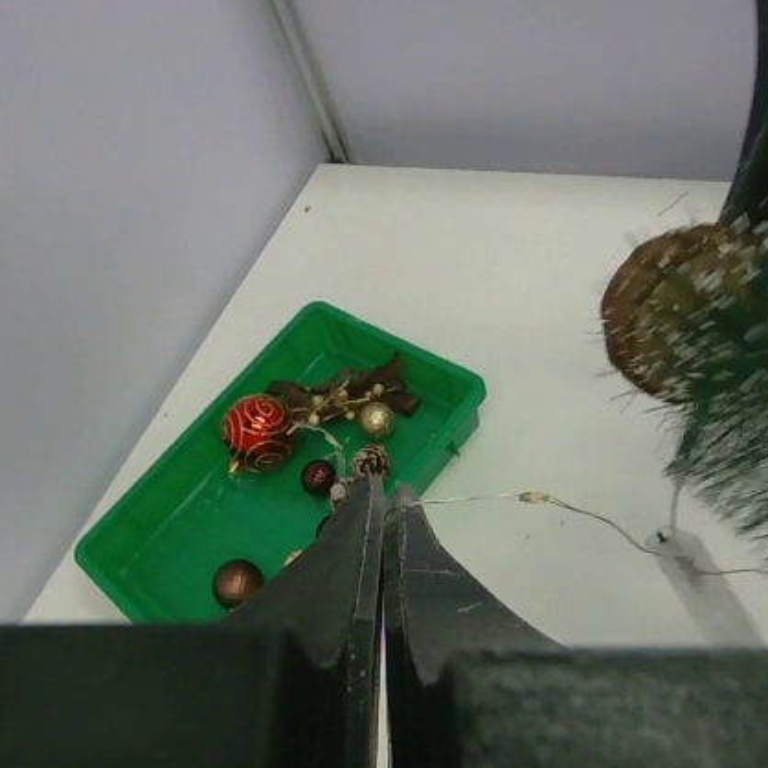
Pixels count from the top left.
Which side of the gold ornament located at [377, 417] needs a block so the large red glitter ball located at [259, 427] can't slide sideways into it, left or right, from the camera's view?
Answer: Left
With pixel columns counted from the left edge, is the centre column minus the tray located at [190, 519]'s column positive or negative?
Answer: Positive
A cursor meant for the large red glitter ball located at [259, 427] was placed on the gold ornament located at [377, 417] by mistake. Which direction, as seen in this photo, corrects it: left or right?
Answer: Left
